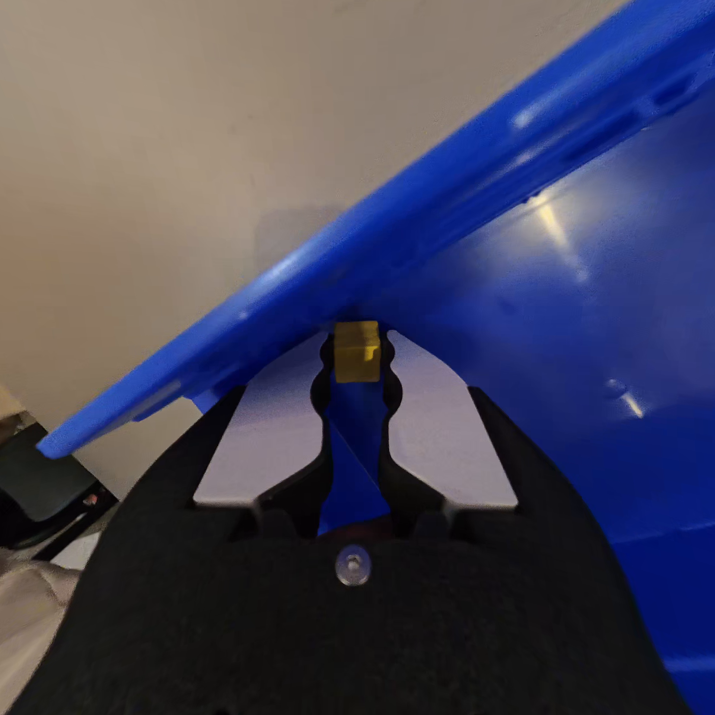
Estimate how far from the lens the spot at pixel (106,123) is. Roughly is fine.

The spot at pixel (106,123) sits about 0.14 m away.

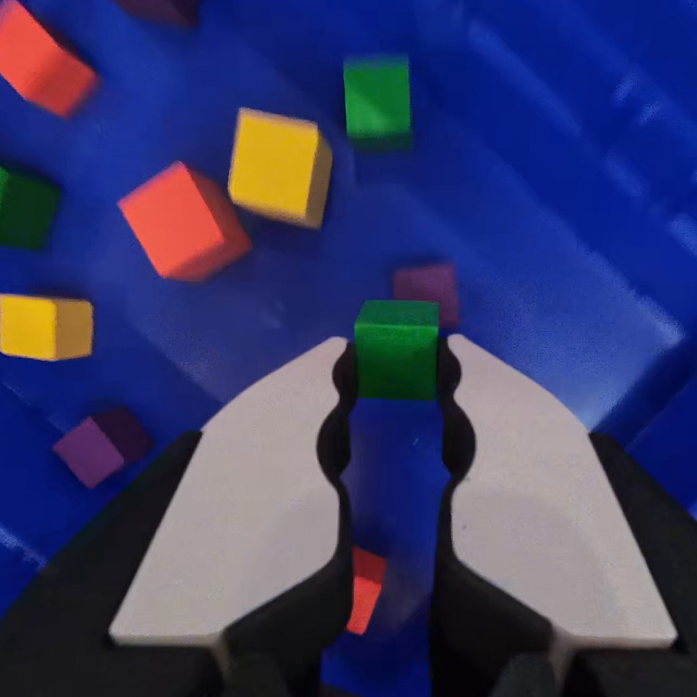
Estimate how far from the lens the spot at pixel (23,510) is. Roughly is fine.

The spot at pixel (23,510) sits about 0.18 m away.

